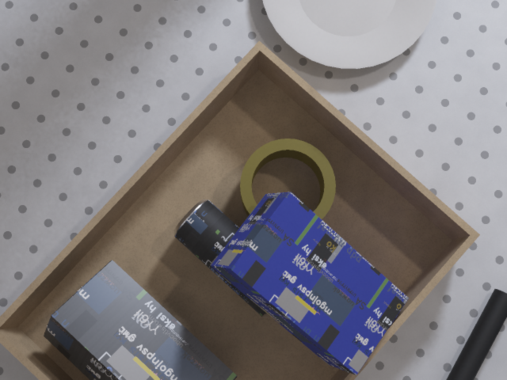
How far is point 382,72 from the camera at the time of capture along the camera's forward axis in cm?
91.5

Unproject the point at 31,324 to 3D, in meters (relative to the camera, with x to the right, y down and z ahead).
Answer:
(-0.239, 0.144, 0.873)

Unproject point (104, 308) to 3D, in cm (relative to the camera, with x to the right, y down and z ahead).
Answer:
(-14.7, 11.7, 80.3)

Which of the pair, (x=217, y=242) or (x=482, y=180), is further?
(x=482, y=180)

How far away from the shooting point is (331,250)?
77.9cm

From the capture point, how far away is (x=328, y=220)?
2.919ft

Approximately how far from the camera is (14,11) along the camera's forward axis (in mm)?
922

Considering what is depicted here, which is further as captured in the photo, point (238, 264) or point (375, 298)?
point (375, 298)

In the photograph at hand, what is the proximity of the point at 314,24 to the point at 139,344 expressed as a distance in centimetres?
40.3

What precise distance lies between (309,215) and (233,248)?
80mm

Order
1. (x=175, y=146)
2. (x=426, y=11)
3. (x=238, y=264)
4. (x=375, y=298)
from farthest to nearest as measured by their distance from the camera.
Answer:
(x=426, y=11)
(x=175, y=146)
(x=375, y=298)
(x=238, y=264)

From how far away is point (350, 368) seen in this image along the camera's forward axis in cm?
78.2

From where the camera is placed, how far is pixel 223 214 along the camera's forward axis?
2.798 ft

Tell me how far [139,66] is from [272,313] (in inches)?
12.68

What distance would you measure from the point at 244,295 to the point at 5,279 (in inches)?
10.37

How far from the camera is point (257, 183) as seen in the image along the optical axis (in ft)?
2.935

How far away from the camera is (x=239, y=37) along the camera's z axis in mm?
920

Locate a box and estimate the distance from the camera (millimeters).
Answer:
(310, 281), 770 millimeters
